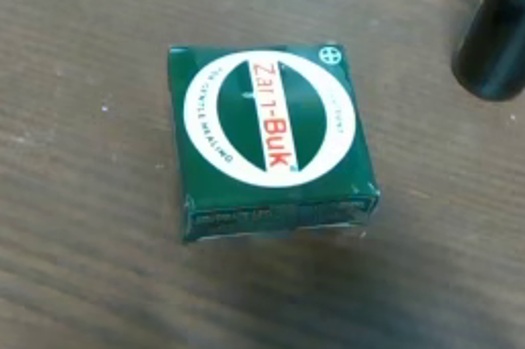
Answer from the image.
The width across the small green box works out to 0.060 meters.
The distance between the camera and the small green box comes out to 0.206 meters.
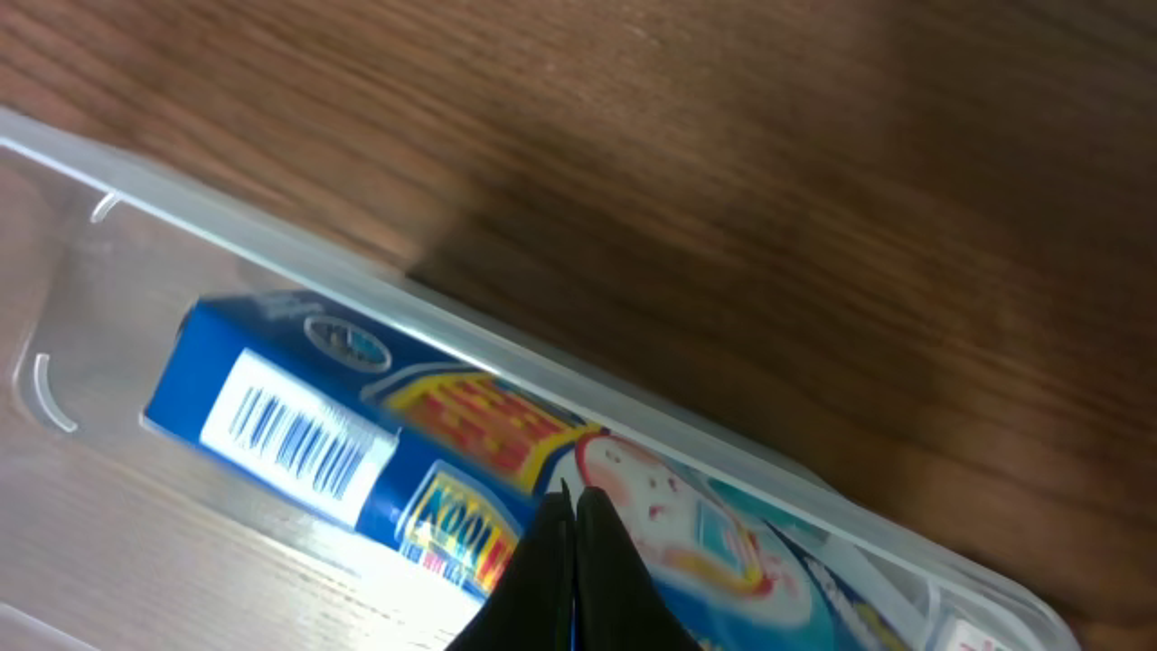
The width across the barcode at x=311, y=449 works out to 0.019 meters.
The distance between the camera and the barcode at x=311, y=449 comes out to 0.112 meters.
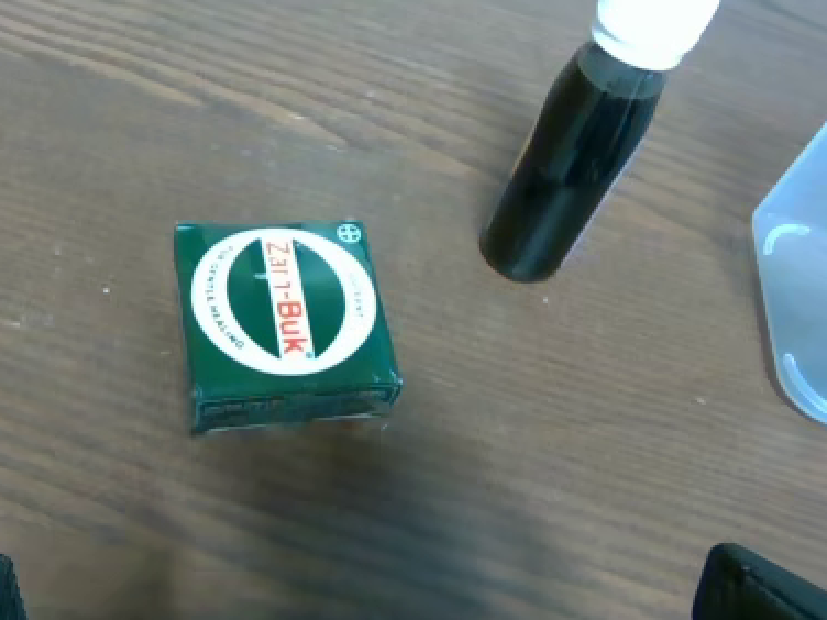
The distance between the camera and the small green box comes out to 0.206 meters.
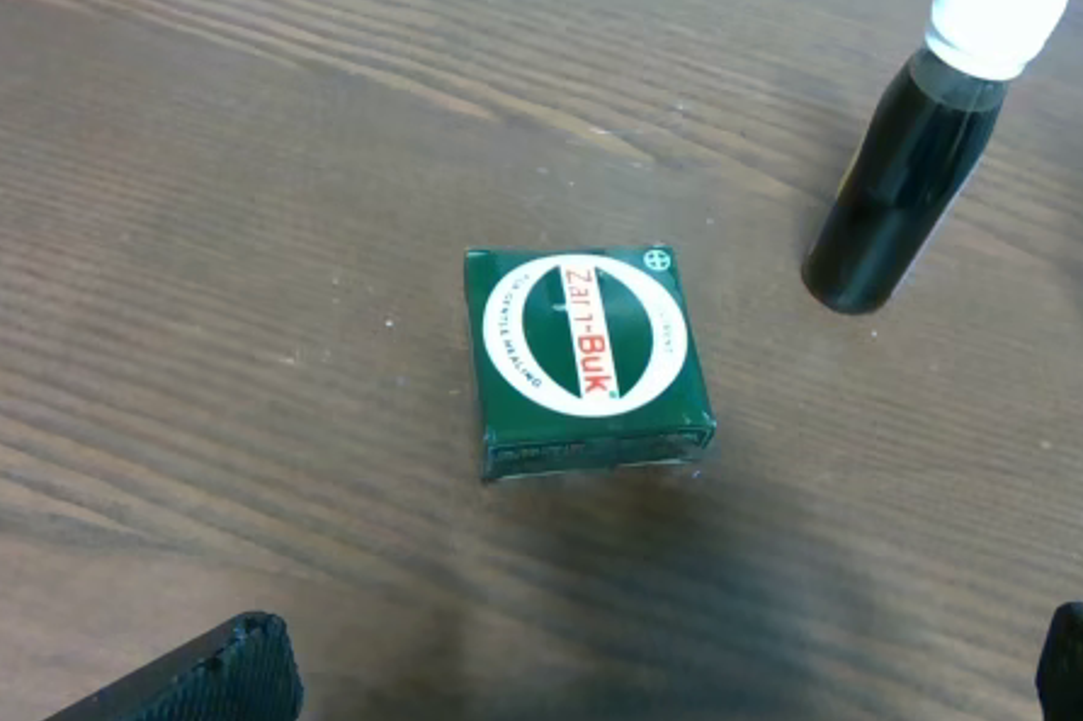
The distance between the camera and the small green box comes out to 0.206 meters.
